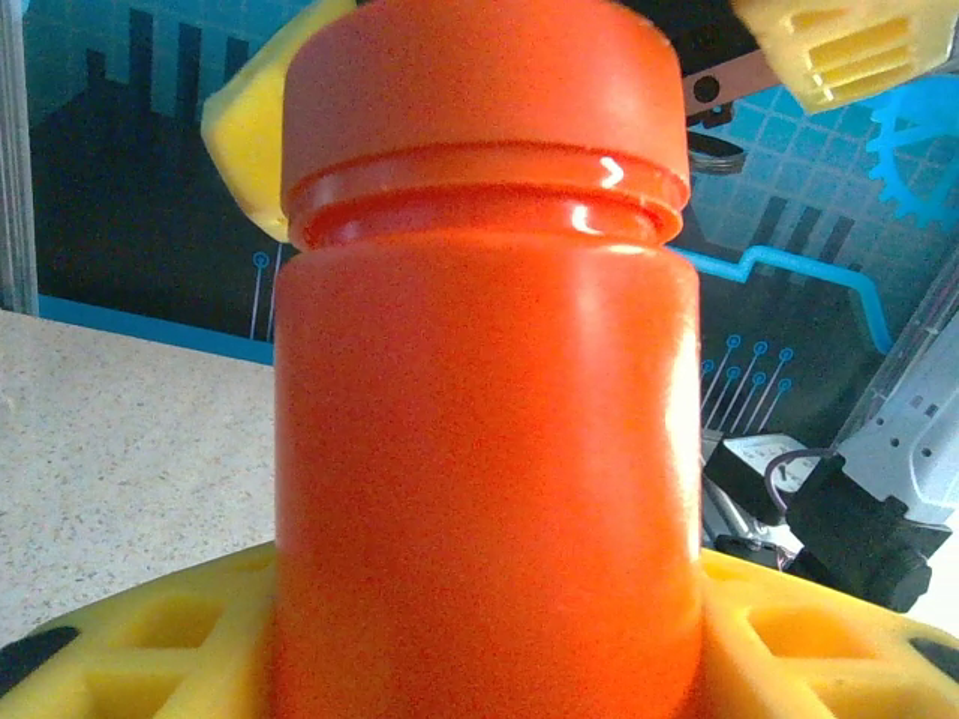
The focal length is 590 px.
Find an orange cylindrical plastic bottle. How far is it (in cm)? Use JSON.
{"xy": [487, 367], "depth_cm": 5.2}
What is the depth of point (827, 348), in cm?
71.4
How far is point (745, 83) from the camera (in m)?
0.135
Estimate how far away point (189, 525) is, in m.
0.405
